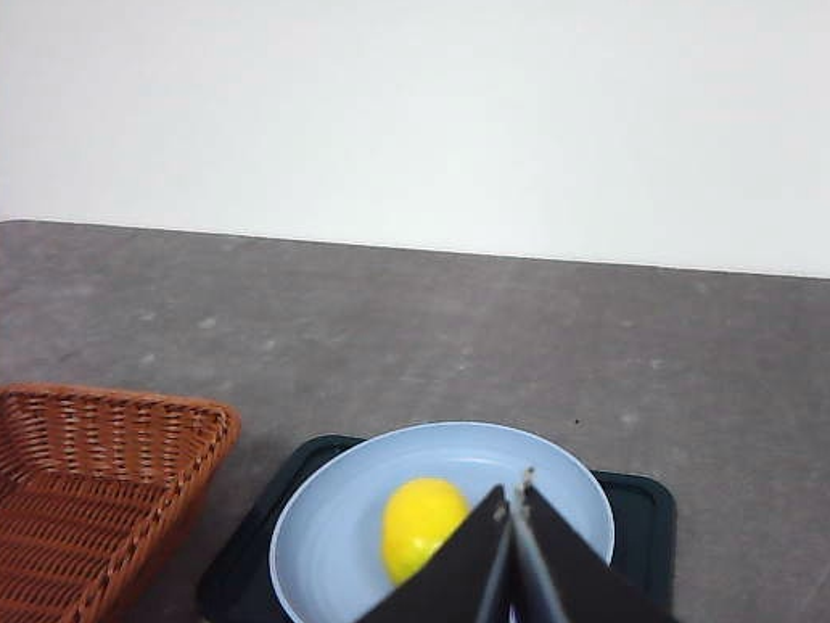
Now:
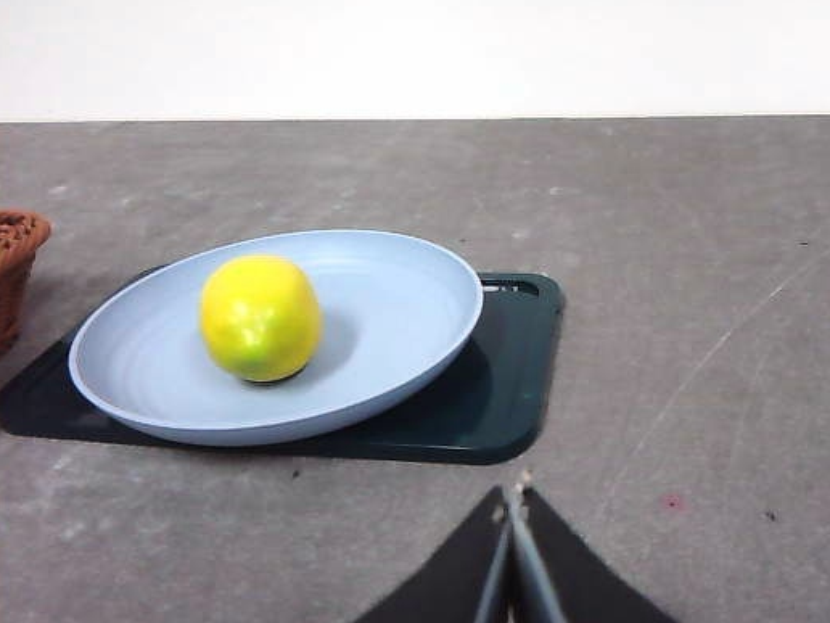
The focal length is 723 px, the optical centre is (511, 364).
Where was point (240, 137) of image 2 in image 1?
[362, 269]
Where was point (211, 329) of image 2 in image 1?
[393, 558]
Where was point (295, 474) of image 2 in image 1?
out of view
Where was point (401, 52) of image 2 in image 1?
[513, 200]
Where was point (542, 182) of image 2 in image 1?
[644, 351]
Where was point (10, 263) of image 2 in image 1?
[215, 465]
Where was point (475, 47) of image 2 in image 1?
[581, 201]
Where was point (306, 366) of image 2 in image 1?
hidden
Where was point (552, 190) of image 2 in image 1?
[654, 364]
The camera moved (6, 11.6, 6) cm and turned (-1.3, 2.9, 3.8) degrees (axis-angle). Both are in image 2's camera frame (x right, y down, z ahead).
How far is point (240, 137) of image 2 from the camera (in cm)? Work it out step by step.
Match in image 1: (362, 269)
Lens distortion: small
Without the rotation = (362, 269) rotated by (1.3, -2.9, -3.8) degrees = (316, 262)
Shift in y = 262 - 137 = 125 px
Pixels from centre = 262 - 364 = -102 px
Depth = (focal length · move down - pixels from centre · move ahead) / shift = (723 · 11.6 - (-102) · 6) / 125 = (8386.8 - (-612)) / 125 = 8998.8 / 125 = 72.0 cm
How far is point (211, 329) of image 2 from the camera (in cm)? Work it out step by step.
Match in image 1: (393, 558)
Lens distortion: small
Without the rotation = (393, 558) rotated by (1.3, -2.9, -3.8) degrees = (369, 551)
Shift in y = 551 - 329 = 222 px
Pixels from centre = 551 - 364 = 187 px
Depth = (focal length · move down - pixels from centre · move ahead) / shift = (723 · 11.6 - 187 · 6) / 222 = (8386.8 - 1122) / 222 = 7264.8 / 222 = 32.7 cm
